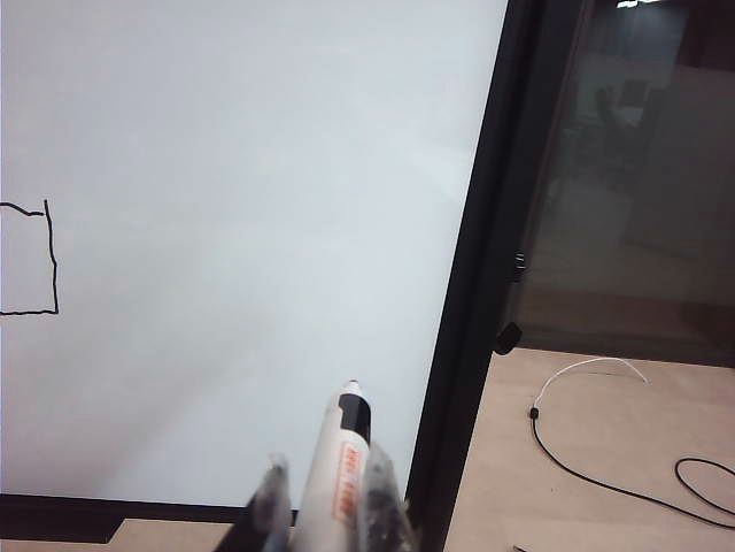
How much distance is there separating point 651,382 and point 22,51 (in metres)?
2.27

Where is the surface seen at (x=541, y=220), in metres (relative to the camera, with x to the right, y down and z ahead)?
(0.631, -0.204, 1.972)

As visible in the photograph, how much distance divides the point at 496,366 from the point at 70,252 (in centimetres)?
184.0

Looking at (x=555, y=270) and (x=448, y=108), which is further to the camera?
(x=555, y=270)

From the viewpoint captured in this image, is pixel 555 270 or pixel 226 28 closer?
pixel 226 28

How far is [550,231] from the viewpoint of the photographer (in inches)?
78.51

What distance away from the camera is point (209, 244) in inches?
13.12

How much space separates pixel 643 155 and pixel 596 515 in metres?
1.25

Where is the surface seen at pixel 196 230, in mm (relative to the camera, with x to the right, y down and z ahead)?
(-112, -28, 330)

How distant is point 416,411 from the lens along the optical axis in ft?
1.28

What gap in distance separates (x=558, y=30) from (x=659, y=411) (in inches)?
76.43

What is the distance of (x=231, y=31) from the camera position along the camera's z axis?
0.950 feet

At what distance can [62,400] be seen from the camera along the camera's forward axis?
0.37m

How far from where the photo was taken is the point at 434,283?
1.160 feet

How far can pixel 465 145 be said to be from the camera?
321mm

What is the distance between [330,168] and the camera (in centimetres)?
32.1

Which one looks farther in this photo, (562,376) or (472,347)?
(562,376)
